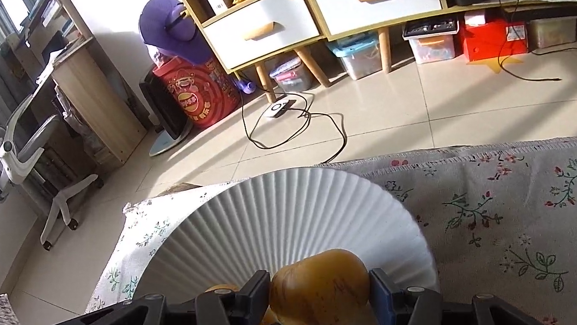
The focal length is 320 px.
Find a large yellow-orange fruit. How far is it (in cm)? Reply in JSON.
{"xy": [317, 293], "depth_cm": 12.0}
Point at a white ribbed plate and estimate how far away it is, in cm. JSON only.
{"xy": [272, 220], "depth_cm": 22.5}
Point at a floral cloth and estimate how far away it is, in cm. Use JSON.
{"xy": [554, 228], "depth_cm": 15.8}
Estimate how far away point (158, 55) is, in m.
1.08
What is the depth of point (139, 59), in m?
1.31
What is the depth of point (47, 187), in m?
1.33
